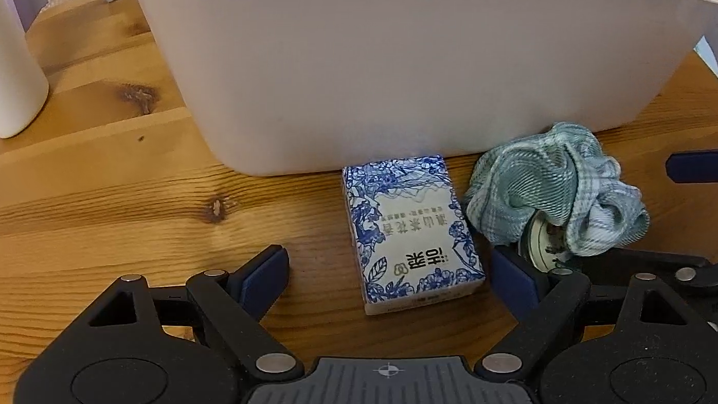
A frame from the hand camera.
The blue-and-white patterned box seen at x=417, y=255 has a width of five centimetres.
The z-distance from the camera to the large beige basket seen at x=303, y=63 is twelve centimetres.
